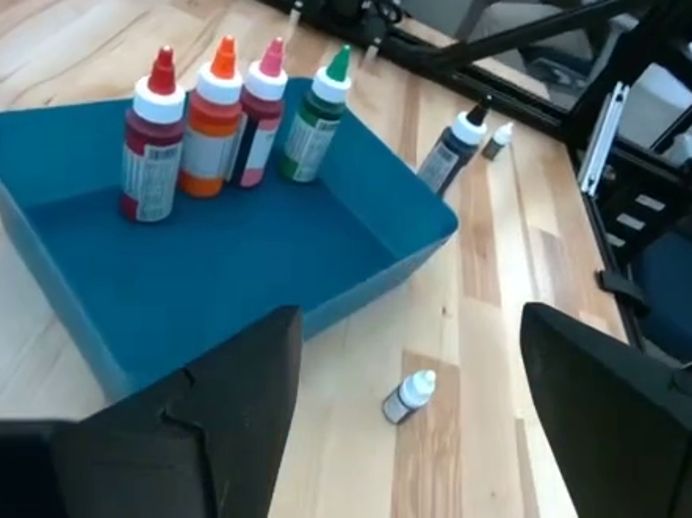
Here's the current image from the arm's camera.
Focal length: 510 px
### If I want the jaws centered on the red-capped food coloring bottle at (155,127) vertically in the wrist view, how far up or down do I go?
Up by 0.017 meters

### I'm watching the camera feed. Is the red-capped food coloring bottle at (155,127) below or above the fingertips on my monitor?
Above

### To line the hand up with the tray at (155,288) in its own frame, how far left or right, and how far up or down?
Left by 0.145 meters, down by 0.081 meters

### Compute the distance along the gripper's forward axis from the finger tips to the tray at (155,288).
0.191 meters

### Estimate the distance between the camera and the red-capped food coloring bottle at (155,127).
0.293 meters

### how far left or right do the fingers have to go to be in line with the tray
Left by 0.145 meters

